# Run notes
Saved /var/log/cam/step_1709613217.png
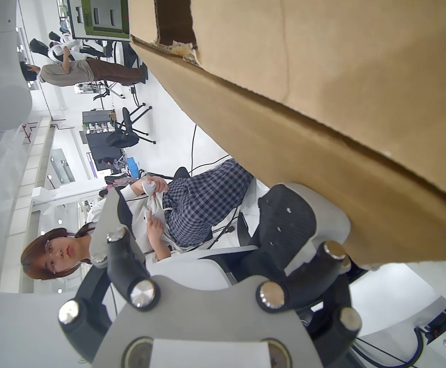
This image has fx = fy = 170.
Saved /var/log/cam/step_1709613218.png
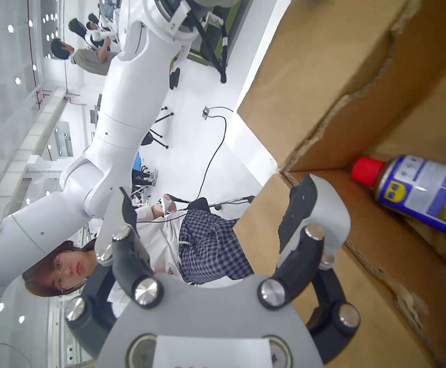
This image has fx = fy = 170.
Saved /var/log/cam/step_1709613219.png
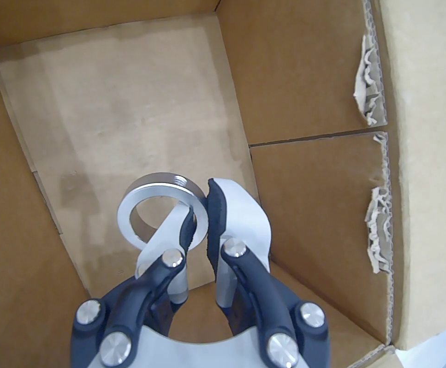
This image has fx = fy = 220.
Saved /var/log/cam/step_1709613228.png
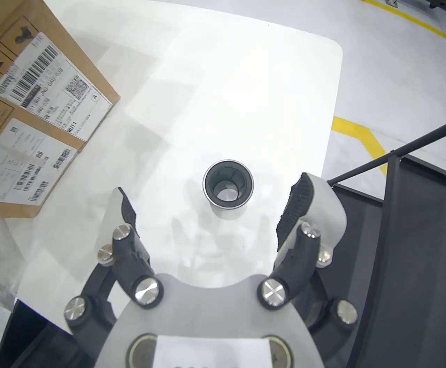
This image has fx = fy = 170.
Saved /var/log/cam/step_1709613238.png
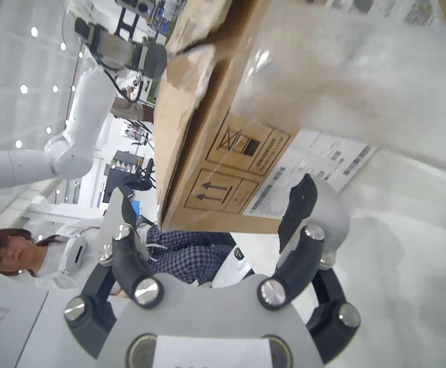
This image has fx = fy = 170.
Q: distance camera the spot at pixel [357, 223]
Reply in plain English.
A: The spot at pixel [357, 223] has a depth from the camera of 0.14 m.
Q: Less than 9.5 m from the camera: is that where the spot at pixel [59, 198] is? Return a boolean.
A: true
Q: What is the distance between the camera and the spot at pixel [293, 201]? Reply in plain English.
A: The distance from the camera to the spot at pixel [293, 201] is 0.09 m.
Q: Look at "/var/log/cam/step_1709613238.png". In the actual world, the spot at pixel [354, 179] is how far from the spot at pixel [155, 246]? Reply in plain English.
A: The vector from the spot at pixel [354, 179] to the spot at pixel [155, 246] has a length of 0.91 m.
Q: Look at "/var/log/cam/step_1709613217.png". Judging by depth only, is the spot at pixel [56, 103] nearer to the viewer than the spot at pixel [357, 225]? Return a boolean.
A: false
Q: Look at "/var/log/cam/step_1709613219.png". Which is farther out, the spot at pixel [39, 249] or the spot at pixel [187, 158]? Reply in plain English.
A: Given the spot at pixel [39, 249] and the spot at pixel [187, 158], the farther one from the lens is the spot at pixel [187, 158].
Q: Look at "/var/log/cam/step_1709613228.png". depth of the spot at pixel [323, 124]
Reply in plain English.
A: The distance between the lens and the spot at pixel [323, 124] is 0.25 m.
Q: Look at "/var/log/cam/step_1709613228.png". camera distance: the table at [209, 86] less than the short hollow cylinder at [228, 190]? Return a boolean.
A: false
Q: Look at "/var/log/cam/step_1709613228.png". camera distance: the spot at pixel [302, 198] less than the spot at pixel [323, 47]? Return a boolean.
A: true
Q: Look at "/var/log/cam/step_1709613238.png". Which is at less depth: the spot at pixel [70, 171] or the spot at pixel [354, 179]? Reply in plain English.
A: Between the spot at pixel [70, 171] and the spot at pixel [354, 179], the one closer to the camera is the spot at pixel [354, 179].
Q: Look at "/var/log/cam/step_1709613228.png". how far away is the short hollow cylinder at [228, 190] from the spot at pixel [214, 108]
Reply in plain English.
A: A straight line from the spot at pixel [214, 108] to the short hollow cylinder at [228, 190] would be 0.13 m long.
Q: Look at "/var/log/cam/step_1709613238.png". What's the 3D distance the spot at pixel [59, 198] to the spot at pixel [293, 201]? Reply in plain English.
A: The Euclidean distance from the spot at pixel [59, 198] to the spot at pixel [293, 201] measures 7.93 m.
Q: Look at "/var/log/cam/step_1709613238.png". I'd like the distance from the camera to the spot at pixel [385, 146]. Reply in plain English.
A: The camera's distance to the spot at pixel [385, 146] comes out to 0.13 m.
